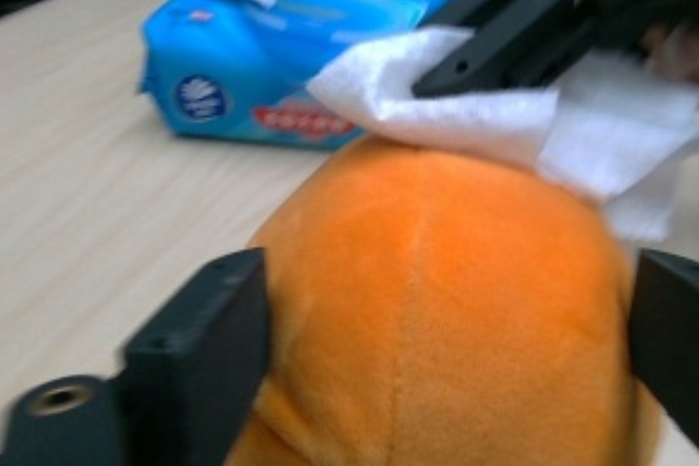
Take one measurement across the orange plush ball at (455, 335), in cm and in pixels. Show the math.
Physical size ~ 5.9 cm
Edges: (275, 335), (623, 335)
Apparent size = 623 - 275 = 348 px
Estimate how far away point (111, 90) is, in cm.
36.9
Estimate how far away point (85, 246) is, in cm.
26.2
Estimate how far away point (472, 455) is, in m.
0.074
